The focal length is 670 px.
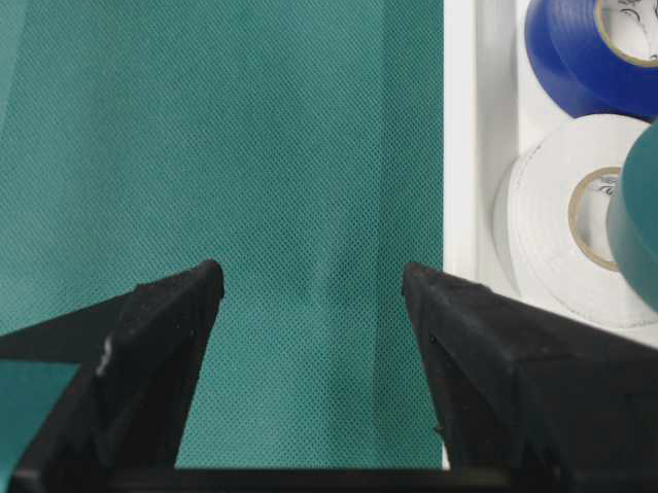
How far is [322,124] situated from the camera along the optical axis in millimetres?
244

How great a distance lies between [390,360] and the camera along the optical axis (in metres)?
0.23

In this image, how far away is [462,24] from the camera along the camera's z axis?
211mm

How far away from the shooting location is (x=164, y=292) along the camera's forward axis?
0.12 m

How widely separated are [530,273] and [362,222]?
0.197 ft

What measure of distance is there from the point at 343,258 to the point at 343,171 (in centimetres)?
3.2

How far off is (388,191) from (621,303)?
8.7cm

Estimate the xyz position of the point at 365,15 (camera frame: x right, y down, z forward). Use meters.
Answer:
(0.014, -0.087, 0.254)

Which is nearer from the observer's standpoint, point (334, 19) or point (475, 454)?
point (475, 454)

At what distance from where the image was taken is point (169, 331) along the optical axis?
0.12m

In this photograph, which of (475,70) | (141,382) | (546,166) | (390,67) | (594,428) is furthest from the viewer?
(390,67)

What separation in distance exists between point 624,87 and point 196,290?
0.595ft

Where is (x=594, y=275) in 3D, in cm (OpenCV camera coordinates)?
(8.9, 1.0, 22.4)

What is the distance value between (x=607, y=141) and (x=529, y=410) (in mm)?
174

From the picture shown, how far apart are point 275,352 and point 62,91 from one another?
0.12 m

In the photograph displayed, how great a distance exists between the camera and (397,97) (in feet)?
0.82

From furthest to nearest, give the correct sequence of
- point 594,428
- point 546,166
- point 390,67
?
1. point 390,67
2. point 546,166
3. point 594,428

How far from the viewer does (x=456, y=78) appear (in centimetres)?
20.8

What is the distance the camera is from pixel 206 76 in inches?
9.49

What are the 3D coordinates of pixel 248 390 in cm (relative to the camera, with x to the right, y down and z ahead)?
(-2.7, 4.8, 22.1)

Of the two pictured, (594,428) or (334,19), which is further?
(334,19)

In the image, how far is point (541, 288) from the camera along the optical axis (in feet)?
0.74

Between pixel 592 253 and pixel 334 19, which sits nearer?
pixel 592 253
